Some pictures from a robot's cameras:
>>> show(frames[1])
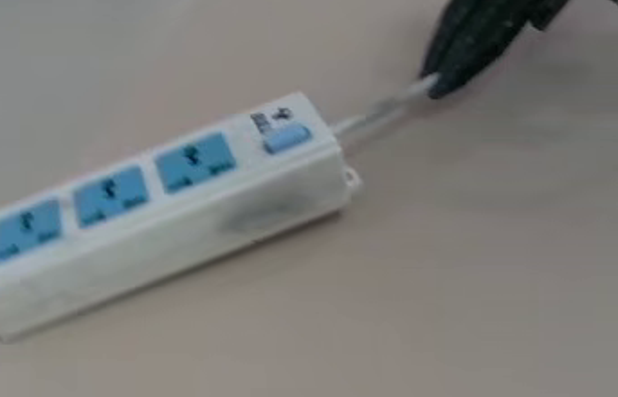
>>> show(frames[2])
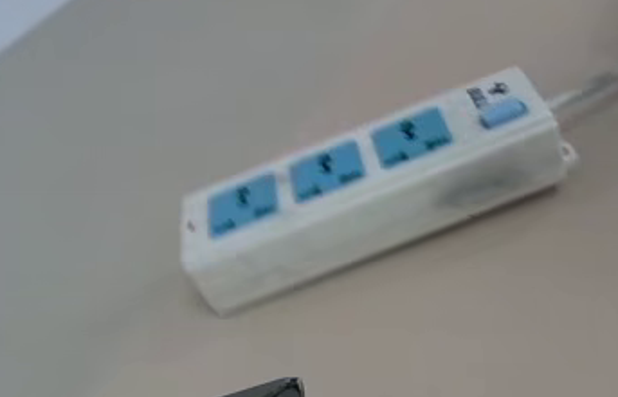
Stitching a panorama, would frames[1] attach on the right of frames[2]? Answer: yes
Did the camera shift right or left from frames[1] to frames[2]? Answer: left
